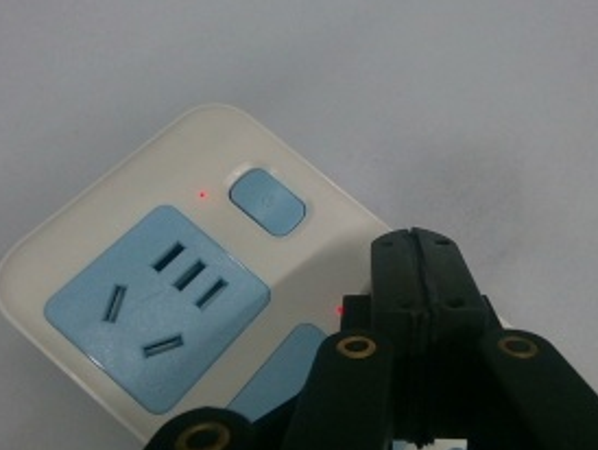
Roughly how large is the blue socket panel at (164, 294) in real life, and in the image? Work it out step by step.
Real size: about 3.4 cm
Opposite edges: (100, 366), (213, 241)
Size in the image = sqrt((213 - 100)^2 + (366 - 241)^2) = 169 px
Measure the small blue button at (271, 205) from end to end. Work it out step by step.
Real size: about 1.8 cm
Opposite edges: (240, 178), (296, 226)
Size in the image = sqrt((296 - 240)^2 + (226 - 178)^2) = 74 px
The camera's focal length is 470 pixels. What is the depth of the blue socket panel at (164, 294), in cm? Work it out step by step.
Distance = focal length * real size / size in the image = 470 * 3.4 / 169 = 9.5 cm
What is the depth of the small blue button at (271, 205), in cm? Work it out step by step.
Distance = focal length * real size / size in the image = 470 * 1.8 / 74 = 11.4 cm
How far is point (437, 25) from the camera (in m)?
0.189
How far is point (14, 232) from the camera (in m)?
0.129
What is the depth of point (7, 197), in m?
0.132
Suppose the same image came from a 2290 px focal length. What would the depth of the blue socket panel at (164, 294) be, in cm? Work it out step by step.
Distance = focal length * real size / size in the image = 2290 * 3.4 / 169 = 46.1 cm
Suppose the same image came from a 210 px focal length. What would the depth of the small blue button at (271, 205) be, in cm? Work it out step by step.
Distance = focal length * real size / size in the image = 210 * 1.8 / 74 = 5.1 cm
